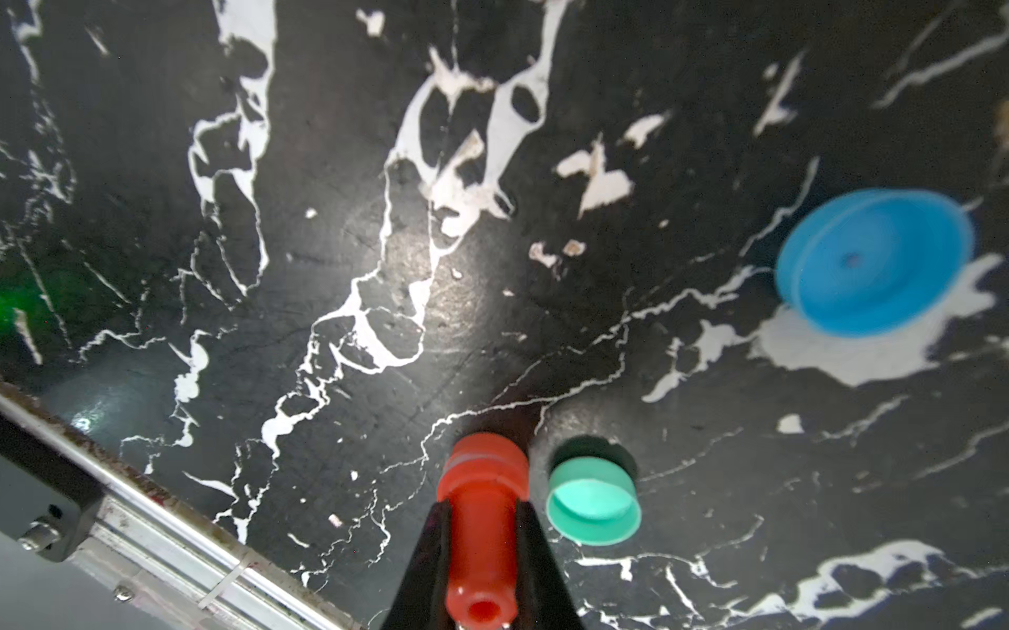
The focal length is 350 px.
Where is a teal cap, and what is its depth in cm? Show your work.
Location: (594, 510)
Edge pixels: (546, 501), (637, 501)
Size in pixels = 637 − 546 = 91 px
Physical size ≈ 2.6 cm
Distance = focal length × physical size / size in pixels = 350 × 2.6 / 91 = 10.0 cm
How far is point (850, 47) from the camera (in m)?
0.058
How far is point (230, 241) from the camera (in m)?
0.092
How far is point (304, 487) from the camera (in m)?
0.131
